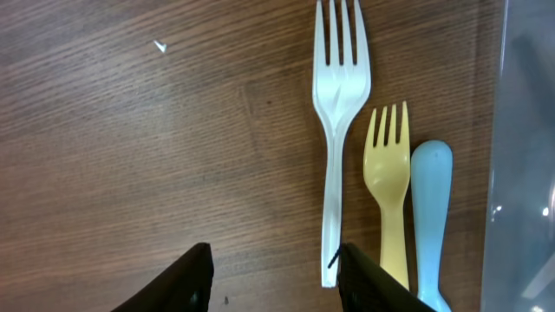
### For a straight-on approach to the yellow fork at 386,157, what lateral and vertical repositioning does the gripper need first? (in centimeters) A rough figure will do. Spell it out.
Right: six centimetres; up: zero centimetres.

